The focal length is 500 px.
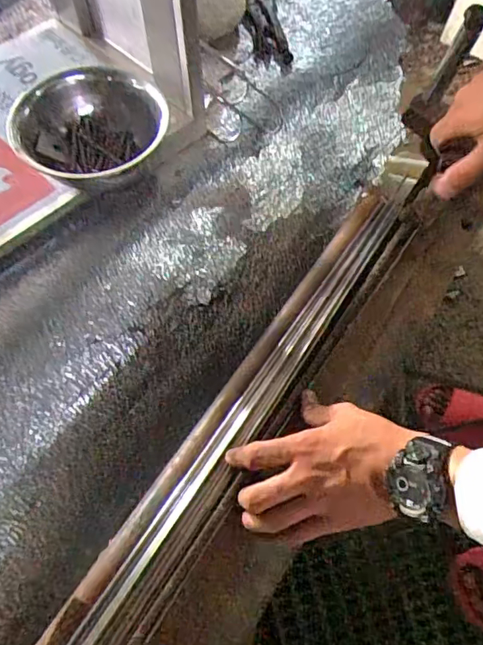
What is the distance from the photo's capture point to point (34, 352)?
0.51m

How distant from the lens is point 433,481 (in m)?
0.33

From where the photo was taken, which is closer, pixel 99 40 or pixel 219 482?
pixel 219 482

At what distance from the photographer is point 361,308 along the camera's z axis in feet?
1.68

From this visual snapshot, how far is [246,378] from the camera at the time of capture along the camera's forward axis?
19.26 inches

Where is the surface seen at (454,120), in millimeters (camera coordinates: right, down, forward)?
(191, -182, 449)

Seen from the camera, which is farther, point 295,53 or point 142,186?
point 295,53

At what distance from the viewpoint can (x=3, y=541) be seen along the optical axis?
0.48m

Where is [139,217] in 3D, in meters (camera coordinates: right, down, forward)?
(-0.113, -0.115, 0.556)

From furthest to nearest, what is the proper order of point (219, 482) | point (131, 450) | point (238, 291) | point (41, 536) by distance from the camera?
point (238, 291), point (131, 450), point (41, 536), point (219, 482)

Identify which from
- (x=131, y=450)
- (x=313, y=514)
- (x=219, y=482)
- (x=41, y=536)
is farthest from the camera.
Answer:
(x=131, y=450)

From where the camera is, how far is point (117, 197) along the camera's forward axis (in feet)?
1.79

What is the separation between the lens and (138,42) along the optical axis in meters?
0.60

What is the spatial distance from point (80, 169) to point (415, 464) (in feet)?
1.40

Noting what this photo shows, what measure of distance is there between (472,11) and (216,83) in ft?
1.00

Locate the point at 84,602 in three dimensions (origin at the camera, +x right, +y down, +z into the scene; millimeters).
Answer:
(-122, 218, 395)

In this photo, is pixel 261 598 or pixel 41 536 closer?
pixel 261 598

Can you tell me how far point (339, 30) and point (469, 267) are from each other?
63.9 cm

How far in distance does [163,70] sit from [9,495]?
1.644 ft

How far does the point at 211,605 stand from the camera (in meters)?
0.40

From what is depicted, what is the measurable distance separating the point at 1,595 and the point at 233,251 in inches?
16.67

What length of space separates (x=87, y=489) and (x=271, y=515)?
0.772 feet

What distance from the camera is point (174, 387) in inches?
22.77
